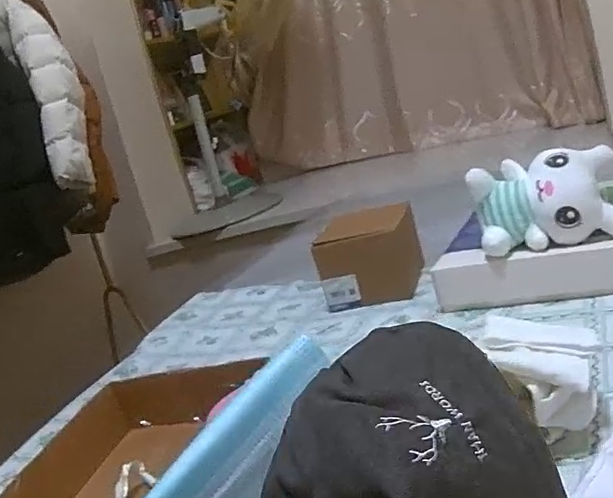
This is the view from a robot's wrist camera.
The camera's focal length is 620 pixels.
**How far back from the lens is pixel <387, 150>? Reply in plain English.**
Around 2.46 m.

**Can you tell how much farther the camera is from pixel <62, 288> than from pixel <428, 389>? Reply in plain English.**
Roughly 1.68 m.

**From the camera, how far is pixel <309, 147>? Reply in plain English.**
About 2.60 m from the camera.

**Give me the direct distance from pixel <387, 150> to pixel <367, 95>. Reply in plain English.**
About 0.23 m apart.

